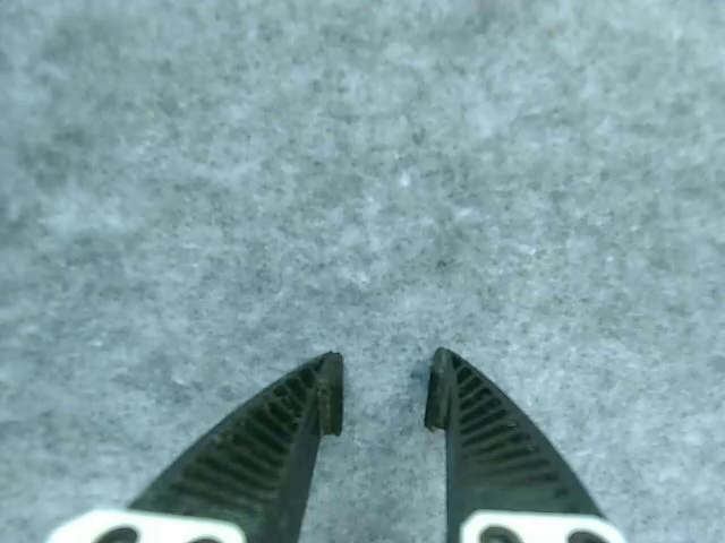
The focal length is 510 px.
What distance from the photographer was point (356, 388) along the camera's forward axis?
0.401ft

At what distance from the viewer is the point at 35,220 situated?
11.1 cm

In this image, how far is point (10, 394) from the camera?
4.50 inches

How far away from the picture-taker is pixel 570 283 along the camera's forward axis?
0.12m

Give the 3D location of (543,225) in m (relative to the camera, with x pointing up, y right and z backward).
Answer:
(0.011, 0.039, -0.121)

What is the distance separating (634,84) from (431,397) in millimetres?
86

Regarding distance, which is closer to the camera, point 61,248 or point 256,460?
point 256,460

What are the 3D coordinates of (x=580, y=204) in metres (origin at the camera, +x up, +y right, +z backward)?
(0.016, 0.048, -0.121)

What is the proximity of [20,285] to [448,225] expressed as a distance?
0.314 feet

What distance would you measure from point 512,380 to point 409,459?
0.105 ft

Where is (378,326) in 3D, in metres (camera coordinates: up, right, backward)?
(-0.013, 0.001, -0.121)

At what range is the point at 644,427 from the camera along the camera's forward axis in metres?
0.13

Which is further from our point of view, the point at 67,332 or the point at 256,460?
the point at 67,332

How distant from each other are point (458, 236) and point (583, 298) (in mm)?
35

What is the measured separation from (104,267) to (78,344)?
0.02 metres

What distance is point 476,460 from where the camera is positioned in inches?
3.42

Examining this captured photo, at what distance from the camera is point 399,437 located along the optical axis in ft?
0.41

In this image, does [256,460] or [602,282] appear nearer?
[256,460]

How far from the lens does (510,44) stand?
4.55 inches

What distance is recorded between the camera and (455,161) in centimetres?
11.8

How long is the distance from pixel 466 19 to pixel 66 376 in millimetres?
120
